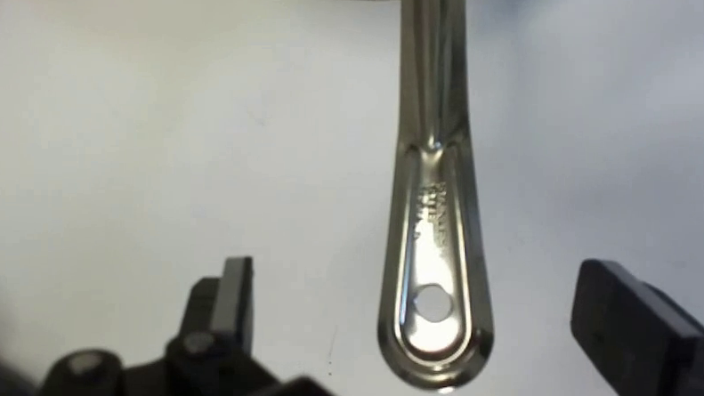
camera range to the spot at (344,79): 0.29 metres
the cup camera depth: not in view
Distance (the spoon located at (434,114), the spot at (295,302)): 0.18 metres
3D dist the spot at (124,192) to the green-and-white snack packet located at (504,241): not in view
